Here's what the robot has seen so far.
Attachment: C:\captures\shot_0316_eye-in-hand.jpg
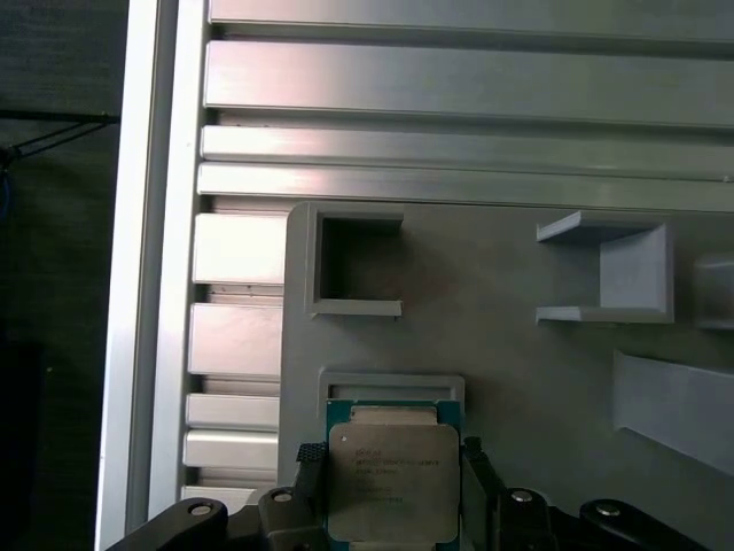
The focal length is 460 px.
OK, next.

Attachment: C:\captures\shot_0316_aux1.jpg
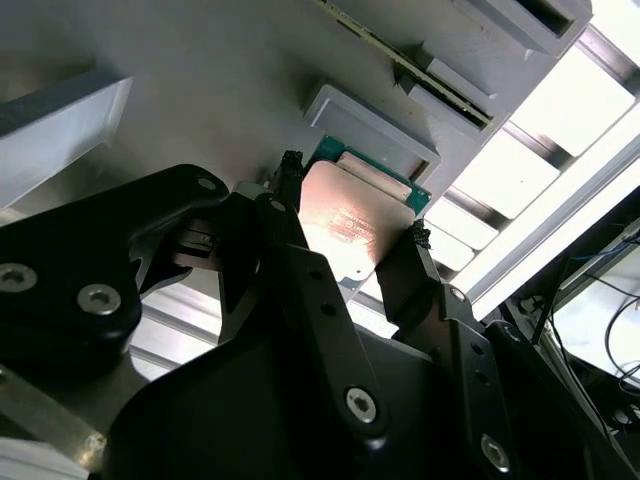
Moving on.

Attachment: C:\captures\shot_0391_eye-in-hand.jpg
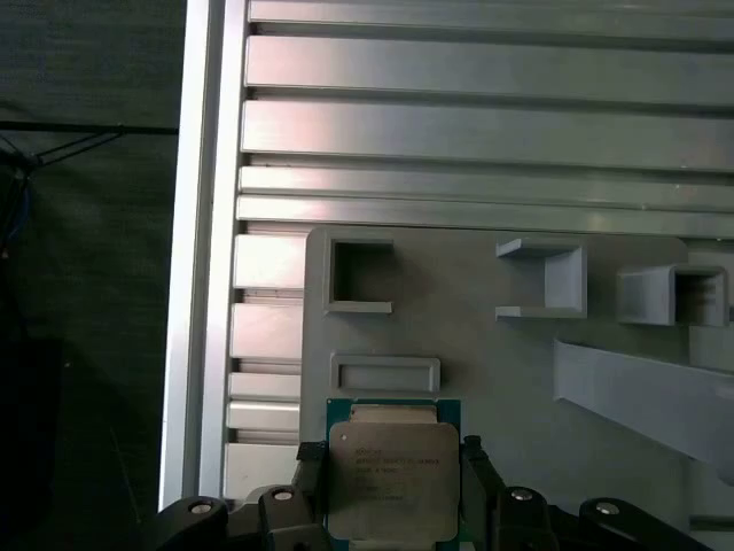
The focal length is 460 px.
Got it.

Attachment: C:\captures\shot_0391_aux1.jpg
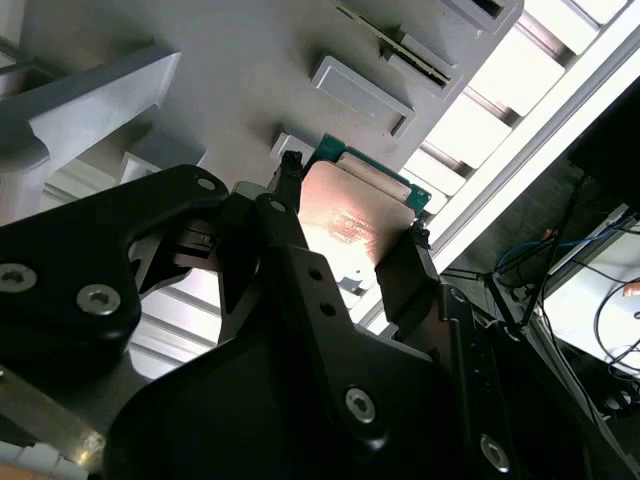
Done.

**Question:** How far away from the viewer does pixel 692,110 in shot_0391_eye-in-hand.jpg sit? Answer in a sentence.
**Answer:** Seen from the camera, pixel 692,110 in shot_0391_eye-in-hand.jpg lies at a depth of 0.269 m.

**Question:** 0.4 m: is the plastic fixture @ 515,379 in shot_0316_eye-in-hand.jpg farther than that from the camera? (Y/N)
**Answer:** N

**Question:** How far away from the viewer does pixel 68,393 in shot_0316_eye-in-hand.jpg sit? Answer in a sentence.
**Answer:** Judging by eye, pixel 68,393 in shot_0316_eye-in-hand.jpg is 1.040 m from the camera.

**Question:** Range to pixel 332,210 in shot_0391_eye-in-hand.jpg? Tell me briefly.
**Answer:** Pixel 332,210 in shot_0391_eye-in-hand.jpg sits 0.265 m from the camera.

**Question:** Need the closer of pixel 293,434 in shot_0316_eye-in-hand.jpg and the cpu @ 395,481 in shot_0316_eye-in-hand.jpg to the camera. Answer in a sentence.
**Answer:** Measured from the camera, the closer of pixel 293,434 in shot_0316_eye-in-hand.jpg and the cpu @ 395,481 in shot_0316_eye-in-hand.jpg is the cpu @ 395,481 in shot_0316_eye-in-hand.jpg.

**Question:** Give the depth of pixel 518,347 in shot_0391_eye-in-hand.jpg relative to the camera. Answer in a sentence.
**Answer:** From the lens, pixel 518,347 in shot_0391_eye-in-hand.jpg is about 0.254 m away.

